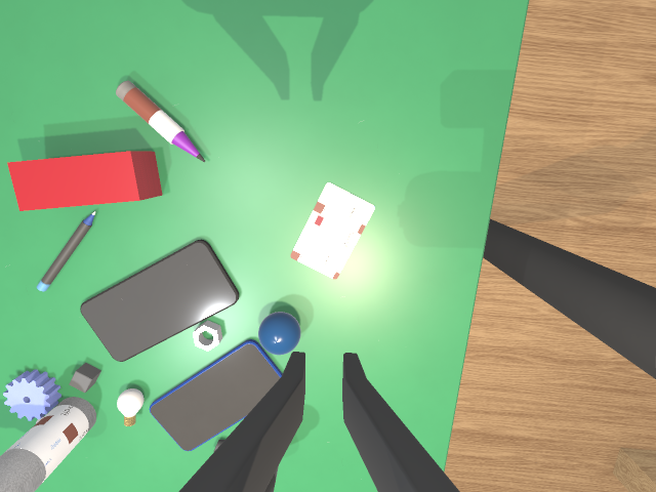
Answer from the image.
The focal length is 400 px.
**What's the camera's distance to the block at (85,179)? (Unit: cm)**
35.1 cm.

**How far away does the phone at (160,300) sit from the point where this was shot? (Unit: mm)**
417 mm.

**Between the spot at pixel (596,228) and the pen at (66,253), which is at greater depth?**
The spot at pixel (596,228).

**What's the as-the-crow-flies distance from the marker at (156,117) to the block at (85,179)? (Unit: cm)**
8.3 cm.

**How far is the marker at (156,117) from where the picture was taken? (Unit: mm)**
367 mm.

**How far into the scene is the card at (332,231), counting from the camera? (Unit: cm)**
40.4 cm.

